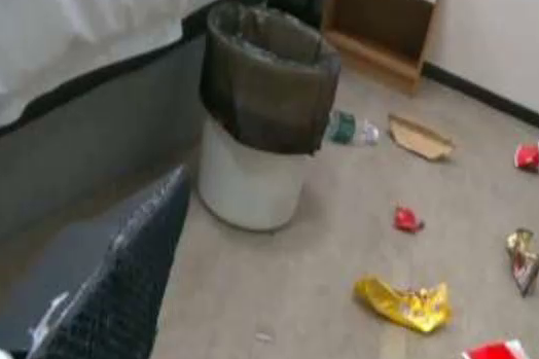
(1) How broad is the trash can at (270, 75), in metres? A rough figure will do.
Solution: Roughly 0.21 m.
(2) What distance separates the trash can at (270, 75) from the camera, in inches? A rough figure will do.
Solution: It's about 32 in away.
